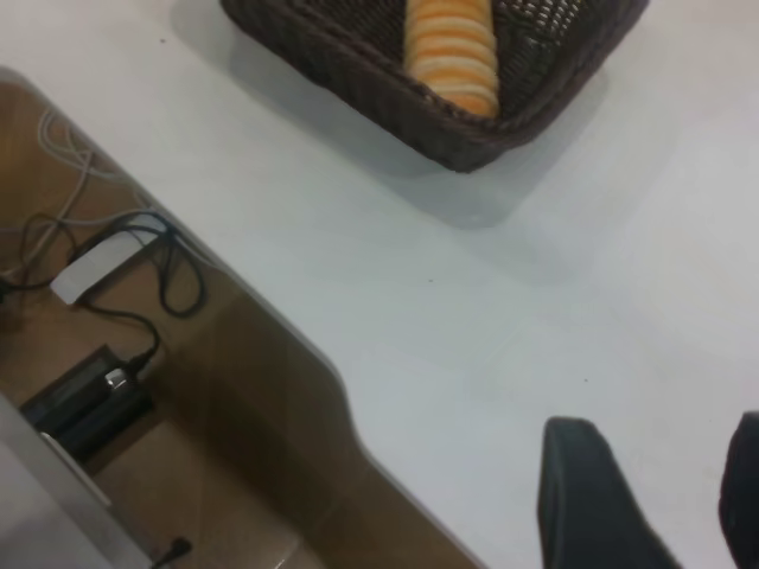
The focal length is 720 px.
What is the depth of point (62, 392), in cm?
120.0
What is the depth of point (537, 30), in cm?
55.0
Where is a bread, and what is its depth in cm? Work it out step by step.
Pixel: (452, 56)
Edges: (406, 58), (496, 58)
Size in the image = 496 - 406 = 90 px
True size ≈ 6.1 cm
Distance = focal length * true size / size in the image = 720 * 6.1 / 90 = 48.8 cm
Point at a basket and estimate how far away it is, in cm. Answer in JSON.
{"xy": [344, 44], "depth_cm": 42.1}
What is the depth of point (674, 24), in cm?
57.9
